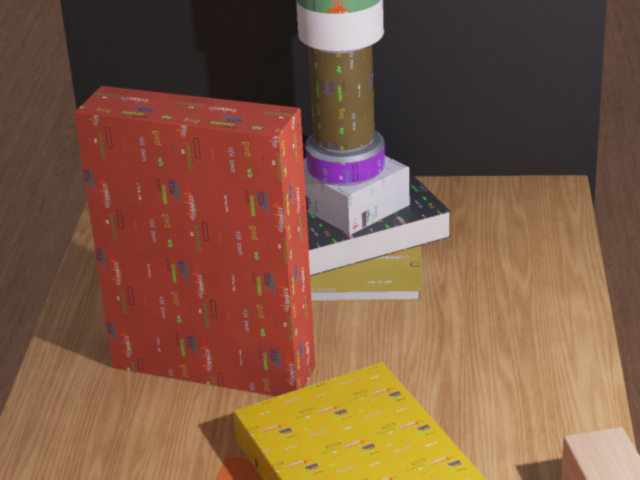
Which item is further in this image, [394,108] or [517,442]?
[394,108]

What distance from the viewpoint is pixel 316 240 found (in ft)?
5.113

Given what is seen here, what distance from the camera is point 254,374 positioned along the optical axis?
140.1cm

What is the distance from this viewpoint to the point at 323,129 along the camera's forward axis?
1.536 metres

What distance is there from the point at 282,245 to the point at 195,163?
107mm

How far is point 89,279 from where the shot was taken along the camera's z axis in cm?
160.0

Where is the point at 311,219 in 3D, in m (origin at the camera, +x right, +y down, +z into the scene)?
(-0.009, -0.022, 1.596)

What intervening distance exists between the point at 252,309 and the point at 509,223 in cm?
41.7

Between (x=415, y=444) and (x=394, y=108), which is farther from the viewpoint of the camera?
(x=394, y=108)

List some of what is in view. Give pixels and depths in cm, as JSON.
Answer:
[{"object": "can", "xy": [346, 163], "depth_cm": 153.8}]

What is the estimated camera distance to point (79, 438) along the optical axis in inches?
53.83

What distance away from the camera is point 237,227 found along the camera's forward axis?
131.5 cm

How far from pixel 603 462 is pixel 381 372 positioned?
24.9 cm

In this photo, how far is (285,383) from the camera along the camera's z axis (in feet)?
4.573

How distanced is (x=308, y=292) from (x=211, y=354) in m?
0.113

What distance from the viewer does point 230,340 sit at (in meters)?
1.388

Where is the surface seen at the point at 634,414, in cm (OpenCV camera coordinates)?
(50.2, 27.8, 232.8)

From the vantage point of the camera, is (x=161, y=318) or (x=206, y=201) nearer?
(x=206, y=201)
